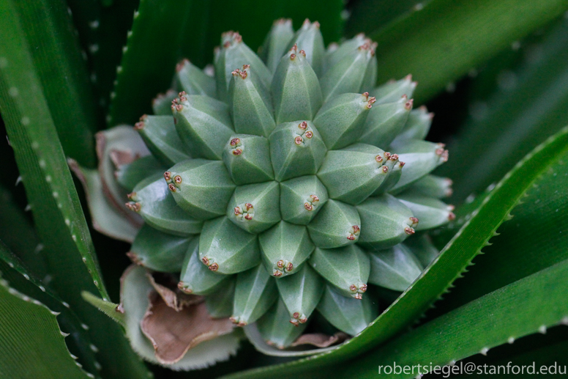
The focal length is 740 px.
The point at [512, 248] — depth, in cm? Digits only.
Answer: 31.1
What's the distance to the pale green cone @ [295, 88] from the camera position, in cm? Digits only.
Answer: 29.5
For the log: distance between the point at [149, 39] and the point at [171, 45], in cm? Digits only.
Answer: 1.8
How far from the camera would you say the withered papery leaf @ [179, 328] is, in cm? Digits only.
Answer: 32.2
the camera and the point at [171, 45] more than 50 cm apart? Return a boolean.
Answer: false
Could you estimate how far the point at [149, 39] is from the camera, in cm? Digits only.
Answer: 33.2
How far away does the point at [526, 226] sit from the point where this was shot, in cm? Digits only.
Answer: 31.0
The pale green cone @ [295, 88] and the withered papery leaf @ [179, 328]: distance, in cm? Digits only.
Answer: 11.6
